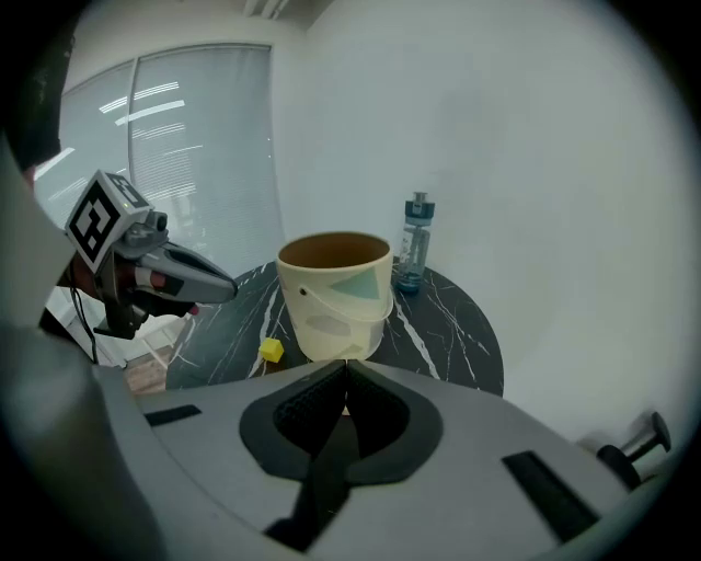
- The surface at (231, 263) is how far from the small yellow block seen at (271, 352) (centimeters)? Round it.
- About 137 centimetres
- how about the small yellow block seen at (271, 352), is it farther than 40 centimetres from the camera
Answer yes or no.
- No
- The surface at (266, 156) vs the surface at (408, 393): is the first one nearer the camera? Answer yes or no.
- No
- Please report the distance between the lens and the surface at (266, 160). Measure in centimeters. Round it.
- About 108 centimetres
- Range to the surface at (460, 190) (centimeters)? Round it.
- About 48 centimetres
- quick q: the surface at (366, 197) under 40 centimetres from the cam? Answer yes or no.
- No
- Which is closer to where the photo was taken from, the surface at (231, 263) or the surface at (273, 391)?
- The surface at (273, 391)
